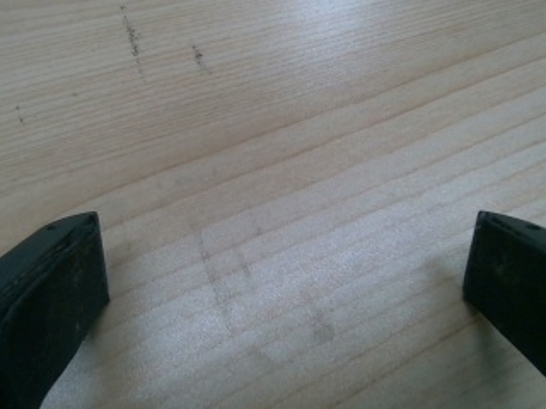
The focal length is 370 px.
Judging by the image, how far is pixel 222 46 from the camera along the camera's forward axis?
13.5 centimetres

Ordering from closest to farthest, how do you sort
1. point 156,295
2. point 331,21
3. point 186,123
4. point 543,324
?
point 543,324
point 156,295
point 186,123
point 331,21

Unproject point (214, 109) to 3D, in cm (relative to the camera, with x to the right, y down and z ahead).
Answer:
(-2.0, -3.1, 12.2)

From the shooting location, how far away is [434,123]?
0.406ft

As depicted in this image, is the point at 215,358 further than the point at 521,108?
No

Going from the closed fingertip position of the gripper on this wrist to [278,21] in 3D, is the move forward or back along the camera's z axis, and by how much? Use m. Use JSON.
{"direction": "forward", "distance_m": 0.028}

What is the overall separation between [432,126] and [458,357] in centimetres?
7.0

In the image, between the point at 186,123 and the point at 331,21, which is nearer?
the point at 186,123

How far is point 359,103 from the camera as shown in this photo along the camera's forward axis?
12.6 cm

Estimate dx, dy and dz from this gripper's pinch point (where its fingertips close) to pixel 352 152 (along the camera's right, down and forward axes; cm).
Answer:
(2.3, -2.4, 0.3)

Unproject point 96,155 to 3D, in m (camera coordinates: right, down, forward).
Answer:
(-0.055, -0.015, 0.111)

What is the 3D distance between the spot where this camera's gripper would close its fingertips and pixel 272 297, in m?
0.025

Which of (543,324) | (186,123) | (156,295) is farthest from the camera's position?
(186,123)

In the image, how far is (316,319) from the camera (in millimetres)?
94

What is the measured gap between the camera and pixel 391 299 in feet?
0.319

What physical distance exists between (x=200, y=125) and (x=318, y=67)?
0.048 meters

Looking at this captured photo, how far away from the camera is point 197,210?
10.5 cm

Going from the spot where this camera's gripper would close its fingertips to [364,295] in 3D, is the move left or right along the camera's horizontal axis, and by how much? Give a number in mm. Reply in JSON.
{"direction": "right", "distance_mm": 22}

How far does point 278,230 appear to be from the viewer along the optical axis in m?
0.104

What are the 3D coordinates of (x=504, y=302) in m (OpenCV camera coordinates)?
(0.047, 0.020, 0.079)

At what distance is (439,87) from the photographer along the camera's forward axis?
0.131m

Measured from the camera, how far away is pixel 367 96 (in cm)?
12.7

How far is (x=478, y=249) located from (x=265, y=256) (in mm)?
50

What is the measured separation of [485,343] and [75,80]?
0.146 meters

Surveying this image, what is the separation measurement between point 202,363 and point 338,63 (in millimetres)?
108

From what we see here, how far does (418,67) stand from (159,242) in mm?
107

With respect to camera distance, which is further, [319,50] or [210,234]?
[319,50]
